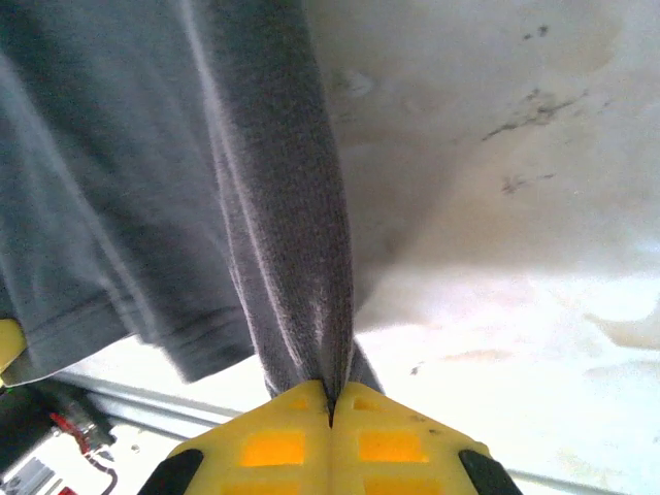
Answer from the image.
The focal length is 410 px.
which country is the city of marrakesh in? morocco
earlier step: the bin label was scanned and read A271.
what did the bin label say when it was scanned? the bin label read A271.
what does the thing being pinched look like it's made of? it looks like soft knitted fabric.
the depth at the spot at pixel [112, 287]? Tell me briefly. About 17.2 cm.
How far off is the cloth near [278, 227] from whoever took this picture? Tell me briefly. Close to 10.1 cm.
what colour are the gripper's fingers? they're yellow, with orange-looking openings.
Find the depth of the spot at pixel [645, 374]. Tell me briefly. The camera is 10.5 cm from the spot at pixel [645, 374].
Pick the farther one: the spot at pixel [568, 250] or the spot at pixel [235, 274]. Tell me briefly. The spot at pixel [235, 274], by depth.
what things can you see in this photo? there's a dark grey piece of fabric, yellow gripper fingers, a pale scuffed surface, and some cables and equipment in the bottom left corner.
